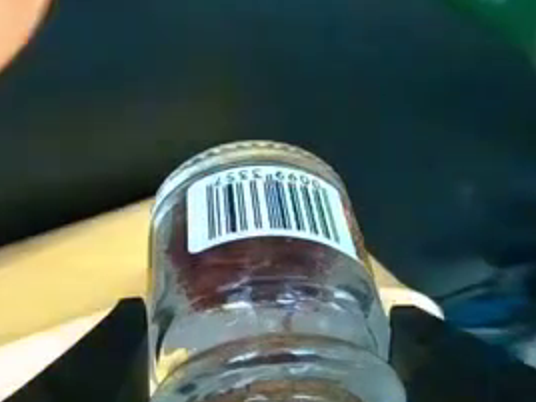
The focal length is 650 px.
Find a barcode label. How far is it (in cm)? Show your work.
Location: (265, 201)
Edges: (188, 208), (344, 213)
Apparent size = √((344 − 188)² + (213 − 208)²) = 156 px
Physical size ≈ 2.5 cm
Distance from the camera = focal length × physical size / apparent size = 650 × 2.5 / 156 = 10.4 cm
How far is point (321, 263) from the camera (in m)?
0.09
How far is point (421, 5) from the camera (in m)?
0.22
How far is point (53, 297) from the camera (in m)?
0.18
